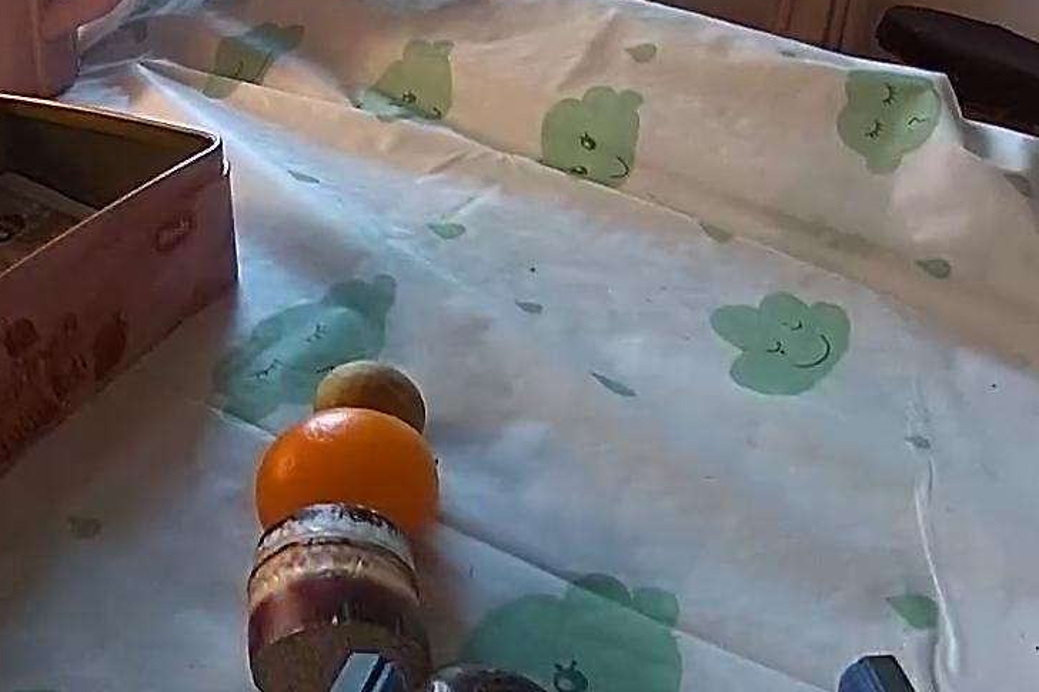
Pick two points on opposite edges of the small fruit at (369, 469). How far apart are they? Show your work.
Actual size ≈ 3.8 cm
Edge pixels: (259, 465), (436, 472)
Apparent size = √((436 - 259)² + (472 - 465)²) = 177 px
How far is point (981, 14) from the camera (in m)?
2.07
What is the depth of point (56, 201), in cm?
28.2
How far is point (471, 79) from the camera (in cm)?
36.3
